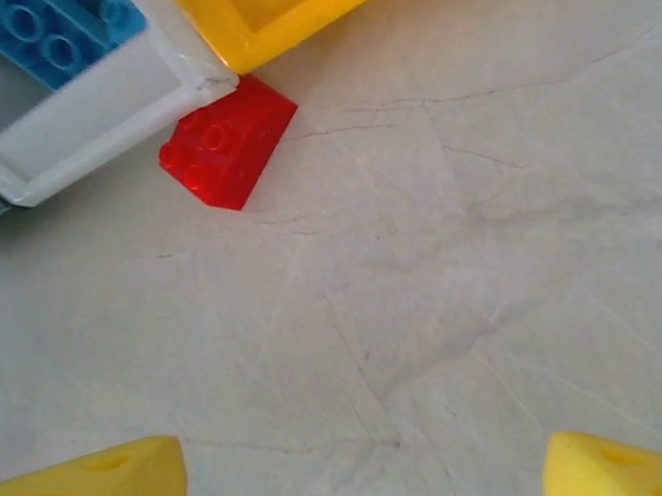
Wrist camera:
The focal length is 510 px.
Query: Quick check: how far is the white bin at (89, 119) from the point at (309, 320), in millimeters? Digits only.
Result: 112
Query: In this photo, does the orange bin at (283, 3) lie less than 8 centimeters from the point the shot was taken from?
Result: no
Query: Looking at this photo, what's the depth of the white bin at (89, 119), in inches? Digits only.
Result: 7.7
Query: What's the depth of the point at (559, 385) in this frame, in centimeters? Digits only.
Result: 14.7
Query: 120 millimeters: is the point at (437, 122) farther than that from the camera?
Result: yes
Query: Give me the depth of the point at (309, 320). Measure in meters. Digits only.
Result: 0.189
